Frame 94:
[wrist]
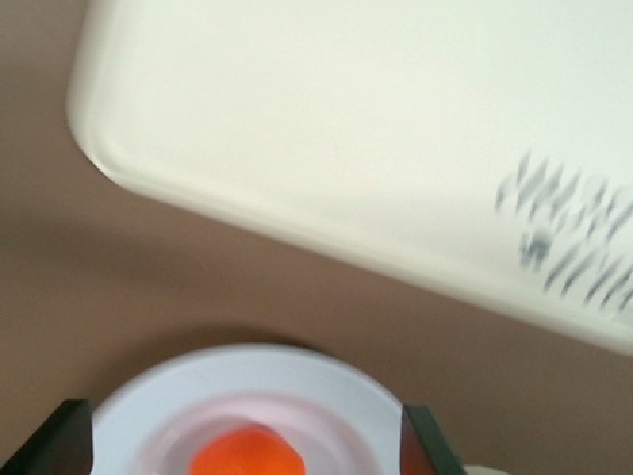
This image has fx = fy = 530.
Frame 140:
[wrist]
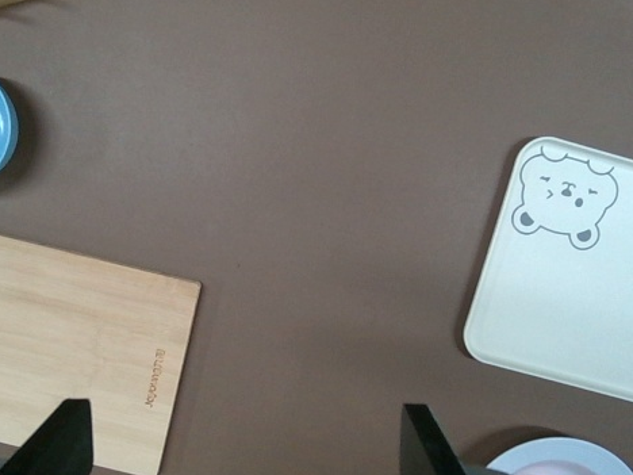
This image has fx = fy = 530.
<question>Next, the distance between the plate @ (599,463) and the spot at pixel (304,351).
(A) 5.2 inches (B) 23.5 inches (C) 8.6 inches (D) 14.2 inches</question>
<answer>(D) 14.2 inches</answer>
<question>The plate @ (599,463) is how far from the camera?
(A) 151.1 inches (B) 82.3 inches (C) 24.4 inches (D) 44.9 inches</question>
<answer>(C) 24.4 inches</answer>
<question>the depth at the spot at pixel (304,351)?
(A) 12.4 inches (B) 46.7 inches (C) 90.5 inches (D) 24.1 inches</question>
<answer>(D) 24.1 inches</answer>
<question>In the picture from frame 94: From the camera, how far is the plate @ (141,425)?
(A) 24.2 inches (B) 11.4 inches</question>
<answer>(B) 11.4 inches</answer>
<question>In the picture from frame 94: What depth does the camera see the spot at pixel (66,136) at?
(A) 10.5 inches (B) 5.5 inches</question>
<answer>(A) 10.5 inches</answer>
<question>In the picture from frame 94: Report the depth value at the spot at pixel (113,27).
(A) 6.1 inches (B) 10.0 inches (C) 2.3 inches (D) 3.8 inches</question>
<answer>(B) 10.0 inches</answer>
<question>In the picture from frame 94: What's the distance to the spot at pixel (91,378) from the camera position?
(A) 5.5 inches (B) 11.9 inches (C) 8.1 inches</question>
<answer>(B) 11.9 inches</answer>
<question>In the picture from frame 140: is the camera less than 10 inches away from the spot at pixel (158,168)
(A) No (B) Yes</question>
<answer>(A) No</answer>
